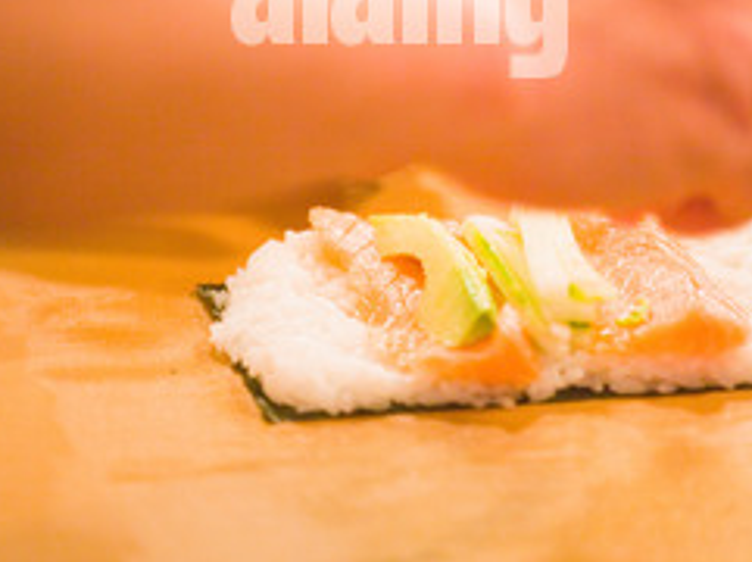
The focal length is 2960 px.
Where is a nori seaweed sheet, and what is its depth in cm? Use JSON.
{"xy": [422, 410], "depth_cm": 77.0}
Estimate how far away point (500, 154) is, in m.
0.706
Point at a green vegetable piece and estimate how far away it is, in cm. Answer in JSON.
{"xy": [441, 279], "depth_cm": 78.7}
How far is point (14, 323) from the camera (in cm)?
81.4
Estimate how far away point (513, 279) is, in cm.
78.8
